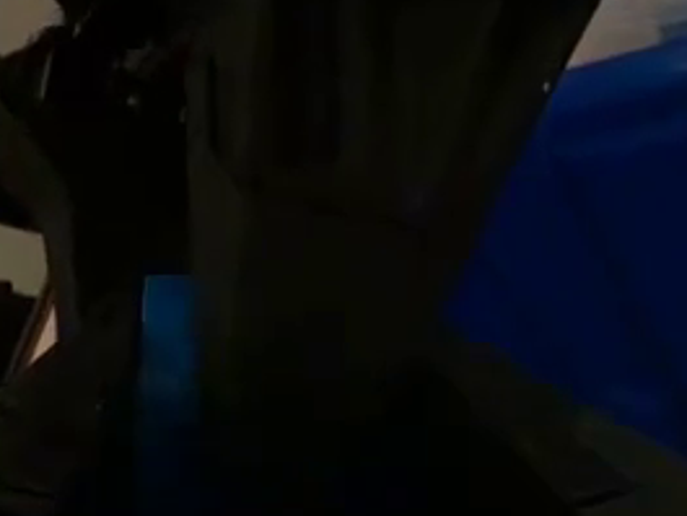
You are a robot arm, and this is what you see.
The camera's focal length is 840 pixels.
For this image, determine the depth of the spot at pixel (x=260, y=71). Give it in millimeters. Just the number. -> 80
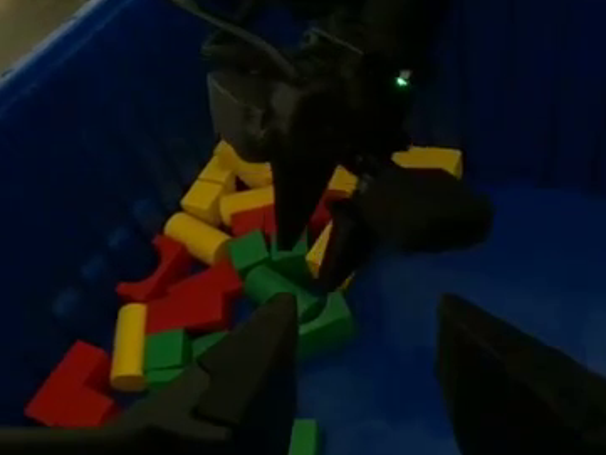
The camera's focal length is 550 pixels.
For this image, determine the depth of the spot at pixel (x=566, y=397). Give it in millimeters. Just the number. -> 64
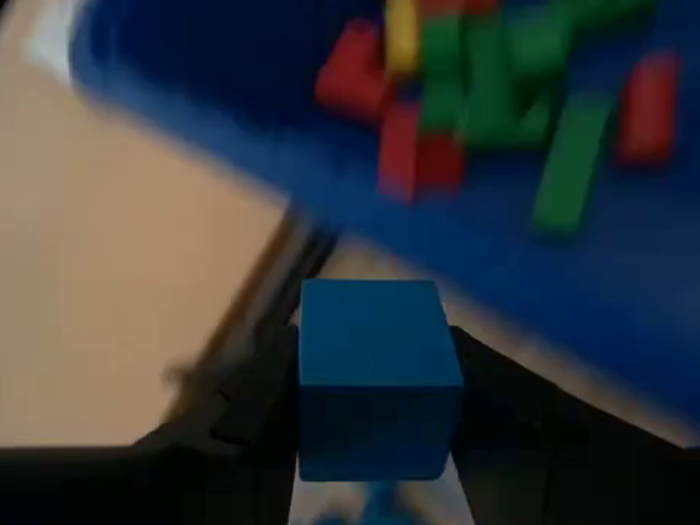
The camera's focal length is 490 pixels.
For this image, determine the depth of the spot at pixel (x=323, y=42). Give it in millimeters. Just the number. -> 408
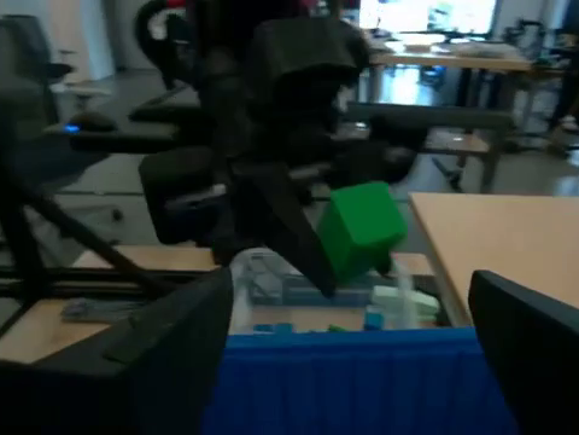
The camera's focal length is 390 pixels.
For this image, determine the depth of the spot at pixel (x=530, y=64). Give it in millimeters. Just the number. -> 2016
